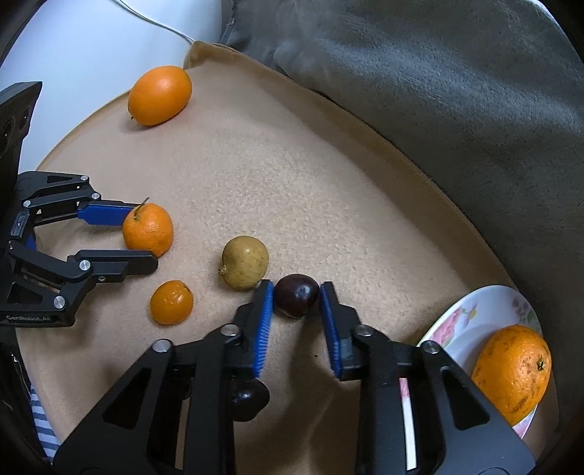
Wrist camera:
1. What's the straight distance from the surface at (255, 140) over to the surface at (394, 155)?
about 113 millimetres
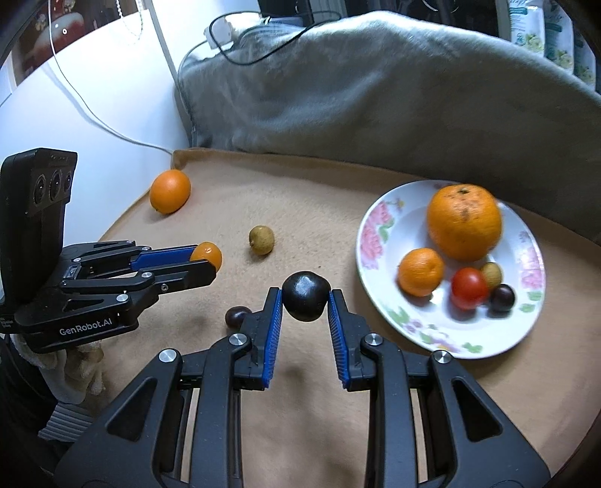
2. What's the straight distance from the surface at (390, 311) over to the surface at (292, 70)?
about 264 millimetres
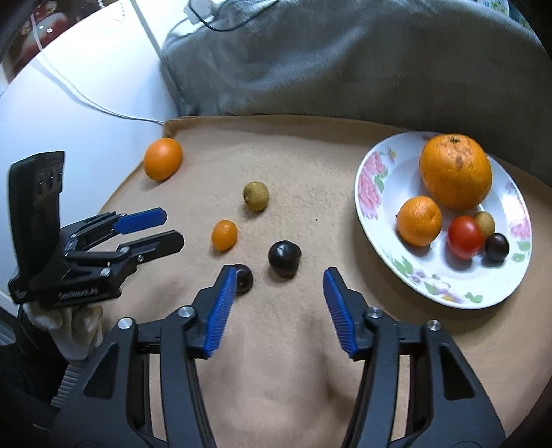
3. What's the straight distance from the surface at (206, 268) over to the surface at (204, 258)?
about 13 millimetres
